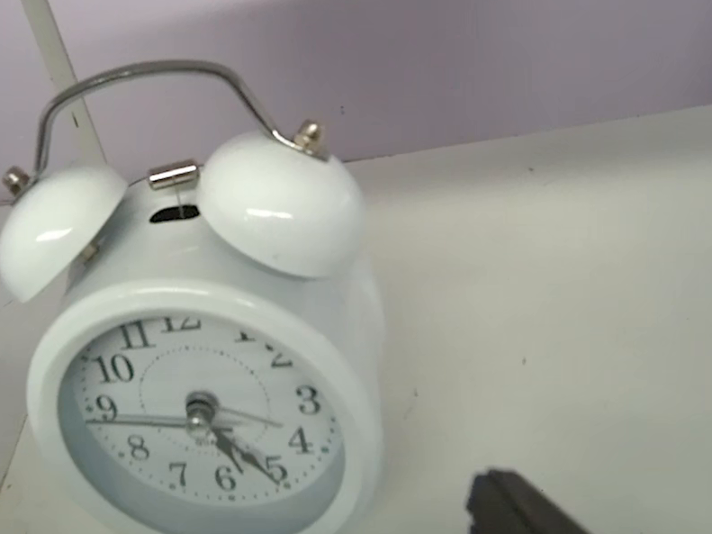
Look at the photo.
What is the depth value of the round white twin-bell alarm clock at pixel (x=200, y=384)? about 14.2cm
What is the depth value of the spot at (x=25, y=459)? about 19.1cm
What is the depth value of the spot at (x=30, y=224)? about 11.8cm
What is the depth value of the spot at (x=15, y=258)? about 11.8cm
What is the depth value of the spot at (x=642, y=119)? about 29.3cm
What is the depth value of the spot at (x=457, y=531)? about 17.7cm
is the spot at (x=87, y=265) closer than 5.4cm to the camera no
